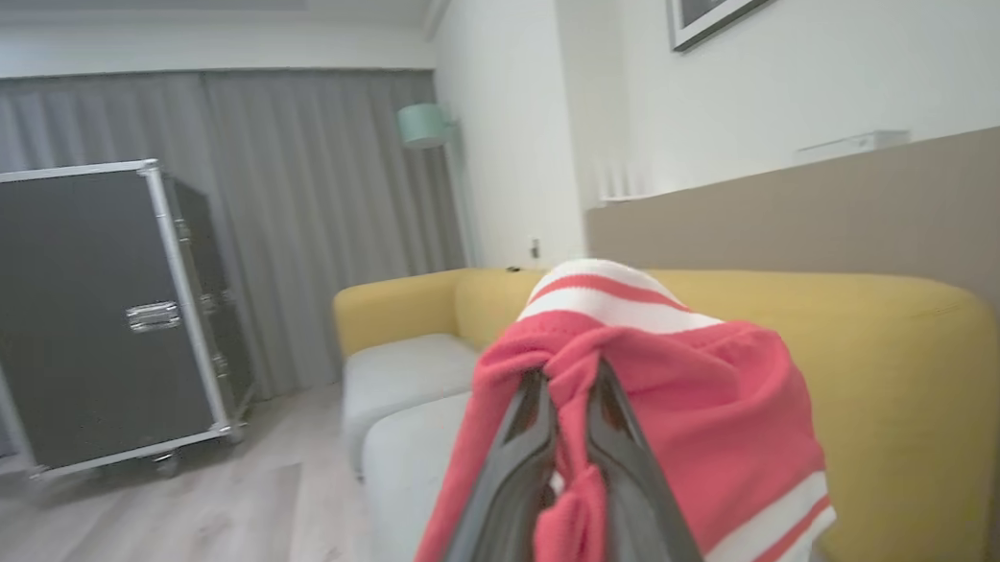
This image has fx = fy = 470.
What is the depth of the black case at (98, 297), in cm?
187.4
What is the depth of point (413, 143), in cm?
292.1
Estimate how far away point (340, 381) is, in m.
3.217
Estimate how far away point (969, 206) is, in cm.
73.3
